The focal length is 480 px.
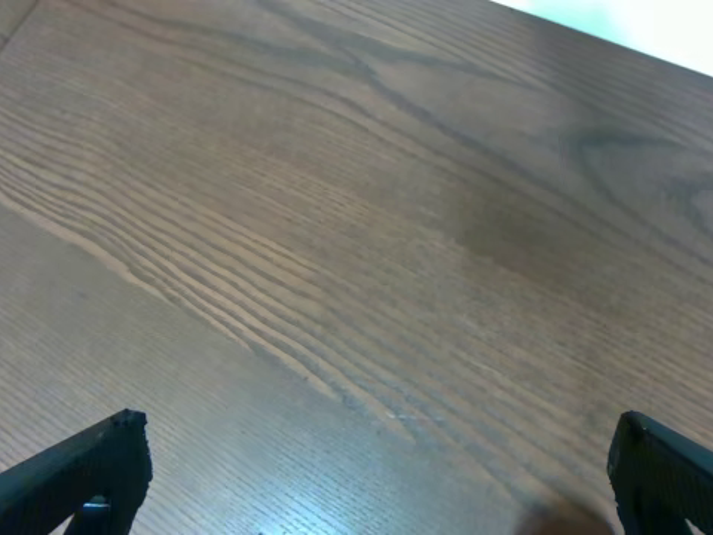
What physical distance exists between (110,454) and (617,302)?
338 mm

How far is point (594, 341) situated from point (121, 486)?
320mm

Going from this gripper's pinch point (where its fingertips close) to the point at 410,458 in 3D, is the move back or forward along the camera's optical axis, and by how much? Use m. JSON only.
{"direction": "forward", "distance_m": 0.235}

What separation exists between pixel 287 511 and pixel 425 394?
125mm

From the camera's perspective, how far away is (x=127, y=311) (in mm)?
388

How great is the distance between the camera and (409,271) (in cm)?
36.3

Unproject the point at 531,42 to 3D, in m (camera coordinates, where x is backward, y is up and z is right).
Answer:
(-0.397, 0.188, 0.146)

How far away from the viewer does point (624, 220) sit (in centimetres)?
34.8

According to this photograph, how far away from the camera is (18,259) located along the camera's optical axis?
16.38 inches

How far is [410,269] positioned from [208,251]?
0.16 m

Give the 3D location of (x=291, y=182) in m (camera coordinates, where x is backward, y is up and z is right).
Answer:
(-0.397, 0.070, -0.052)

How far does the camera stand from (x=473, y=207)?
0.37 m

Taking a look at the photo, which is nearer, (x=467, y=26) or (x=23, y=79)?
(x=467, y=26)

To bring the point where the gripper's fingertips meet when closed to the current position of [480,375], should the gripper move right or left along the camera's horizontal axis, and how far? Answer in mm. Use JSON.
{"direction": "right", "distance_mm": 85}

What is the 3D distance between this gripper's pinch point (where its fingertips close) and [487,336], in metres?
0.26

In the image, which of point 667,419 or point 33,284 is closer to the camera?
point 667,419

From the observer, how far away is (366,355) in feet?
1.16

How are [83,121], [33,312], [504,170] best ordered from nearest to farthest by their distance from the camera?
[504,170], [33,312], [83,121]

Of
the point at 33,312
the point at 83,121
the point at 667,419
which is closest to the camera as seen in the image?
the point at 667,419

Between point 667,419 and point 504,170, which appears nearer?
point 667,419

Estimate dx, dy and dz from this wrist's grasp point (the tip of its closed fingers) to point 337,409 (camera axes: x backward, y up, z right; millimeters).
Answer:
(-250, -67, -15)

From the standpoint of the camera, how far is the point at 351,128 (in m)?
0.40

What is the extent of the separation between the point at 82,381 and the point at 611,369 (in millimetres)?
393

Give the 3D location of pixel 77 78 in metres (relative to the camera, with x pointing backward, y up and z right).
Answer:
(-0.456, 0.177, -0.261)

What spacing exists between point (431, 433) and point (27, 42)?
521 mm

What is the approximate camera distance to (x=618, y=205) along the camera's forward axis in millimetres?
352

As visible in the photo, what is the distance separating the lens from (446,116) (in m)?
0.39
